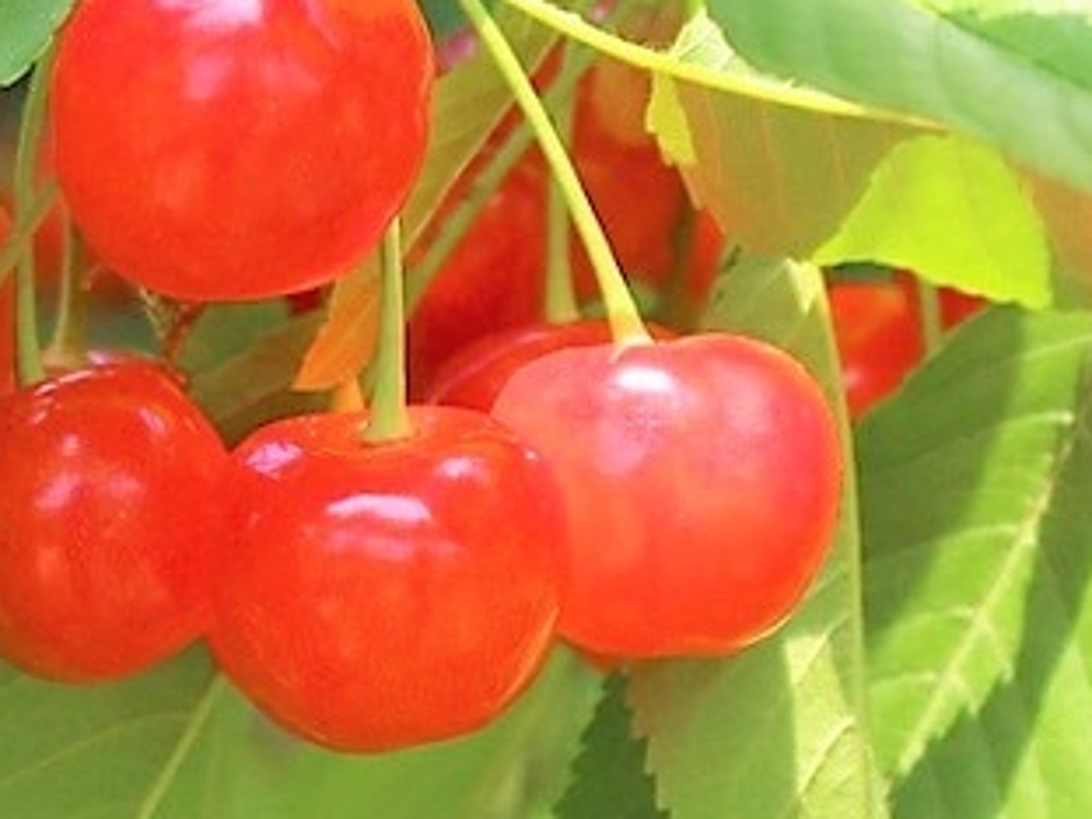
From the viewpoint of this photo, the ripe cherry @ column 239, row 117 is 28.5 cm away.
